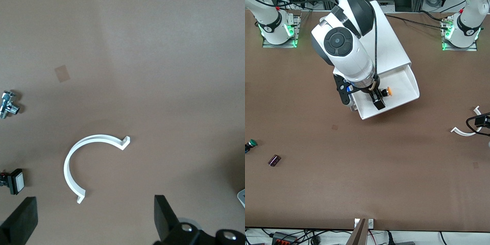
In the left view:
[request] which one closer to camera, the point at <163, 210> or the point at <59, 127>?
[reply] point at <163, 210>
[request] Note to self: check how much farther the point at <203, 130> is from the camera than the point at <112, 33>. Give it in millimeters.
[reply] 73
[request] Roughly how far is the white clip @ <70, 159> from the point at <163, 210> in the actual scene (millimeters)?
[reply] 349
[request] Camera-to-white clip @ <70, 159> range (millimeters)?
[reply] 442
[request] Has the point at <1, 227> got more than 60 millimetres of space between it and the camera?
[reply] yes
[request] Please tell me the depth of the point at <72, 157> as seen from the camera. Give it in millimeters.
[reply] 441
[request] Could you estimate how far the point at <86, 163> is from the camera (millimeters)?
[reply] 449
